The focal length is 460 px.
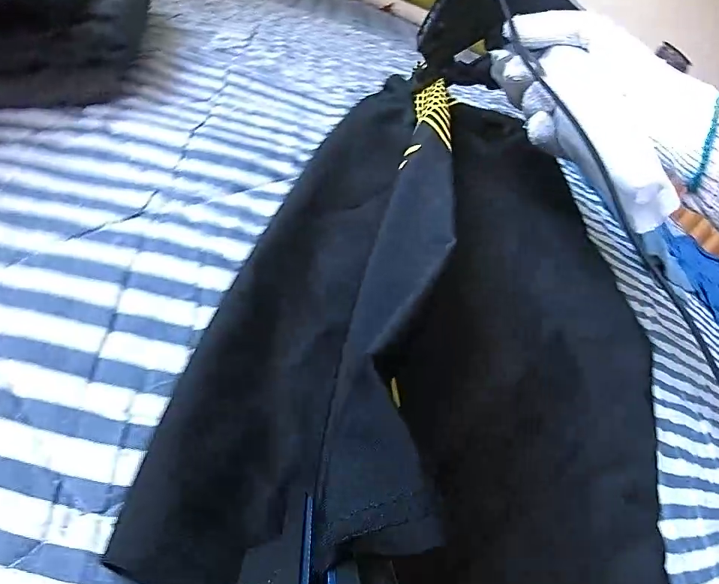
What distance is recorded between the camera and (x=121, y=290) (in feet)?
0.496

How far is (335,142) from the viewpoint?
0.279m

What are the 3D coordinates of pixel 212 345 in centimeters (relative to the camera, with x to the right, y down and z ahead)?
(-4.7, 1.6, 14.2)

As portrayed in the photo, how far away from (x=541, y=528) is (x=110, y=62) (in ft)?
1.114

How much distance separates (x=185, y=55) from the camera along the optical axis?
13.36 inches

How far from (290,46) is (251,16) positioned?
13.3 cm

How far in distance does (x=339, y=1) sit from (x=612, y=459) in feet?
4.019

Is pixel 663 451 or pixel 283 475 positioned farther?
pixel 663 451

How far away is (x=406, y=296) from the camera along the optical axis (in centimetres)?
13.2

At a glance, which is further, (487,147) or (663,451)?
(487,147)

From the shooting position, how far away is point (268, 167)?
9.81 inches

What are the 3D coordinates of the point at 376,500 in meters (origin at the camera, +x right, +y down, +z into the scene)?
(0.004, 0.045, 0.093)

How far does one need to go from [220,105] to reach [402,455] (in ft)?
0.886

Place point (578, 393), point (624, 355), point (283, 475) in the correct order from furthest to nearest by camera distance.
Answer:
point (624, 355) → point (578, 393) → point (283, 475)

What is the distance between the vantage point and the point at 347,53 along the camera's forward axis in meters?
0.533

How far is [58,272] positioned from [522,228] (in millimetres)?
270

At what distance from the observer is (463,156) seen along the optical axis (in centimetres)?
34.6

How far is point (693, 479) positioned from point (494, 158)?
0.932 ft

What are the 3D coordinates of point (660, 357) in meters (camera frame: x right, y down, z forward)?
(0.244, 0.039, 0.314)

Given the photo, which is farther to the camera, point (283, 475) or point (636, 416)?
point (636, 416)

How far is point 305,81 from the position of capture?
1.261ft

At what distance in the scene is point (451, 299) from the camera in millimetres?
214

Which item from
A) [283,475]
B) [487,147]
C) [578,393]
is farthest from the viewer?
[487,147]
